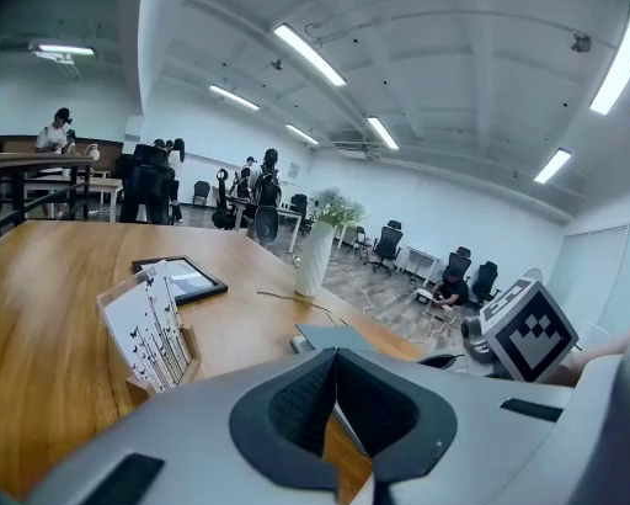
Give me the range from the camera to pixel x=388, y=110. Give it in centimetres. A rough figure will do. About 343 centimetres.
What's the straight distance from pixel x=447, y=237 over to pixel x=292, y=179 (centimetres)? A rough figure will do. About 506 centimetres.
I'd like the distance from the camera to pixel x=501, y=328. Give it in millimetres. About 95 millimetres.
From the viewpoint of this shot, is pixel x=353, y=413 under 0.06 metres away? No.
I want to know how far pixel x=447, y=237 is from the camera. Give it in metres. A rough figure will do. About 3.80 metres.
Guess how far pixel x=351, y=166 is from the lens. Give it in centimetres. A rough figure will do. About 551 centimetres.
